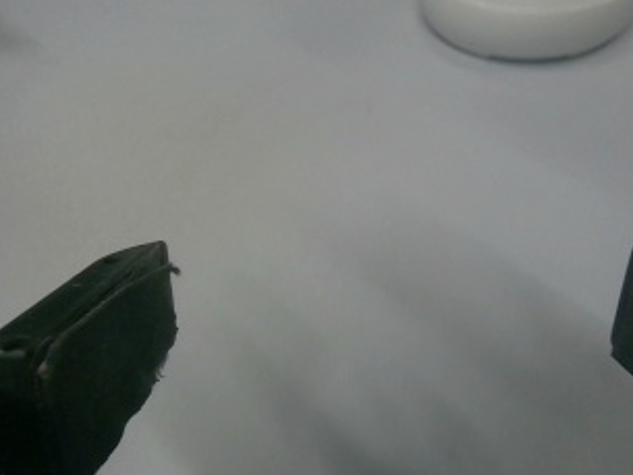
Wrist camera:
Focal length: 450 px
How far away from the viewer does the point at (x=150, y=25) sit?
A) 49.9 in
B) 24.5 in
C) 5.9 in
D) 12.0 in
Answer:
D
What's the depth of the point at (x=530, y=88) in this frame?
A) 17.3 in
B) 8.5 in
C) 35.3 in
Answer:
B
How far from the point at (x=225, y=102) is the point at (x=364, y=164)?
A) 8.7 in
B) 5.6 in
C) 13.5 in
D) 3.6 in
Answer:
D
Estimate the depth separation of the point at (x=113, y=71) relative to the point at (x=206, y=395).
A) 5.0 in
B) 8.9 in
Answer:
A
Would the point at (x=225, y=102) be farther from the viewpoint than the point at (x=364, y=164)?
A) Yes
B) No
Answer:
A
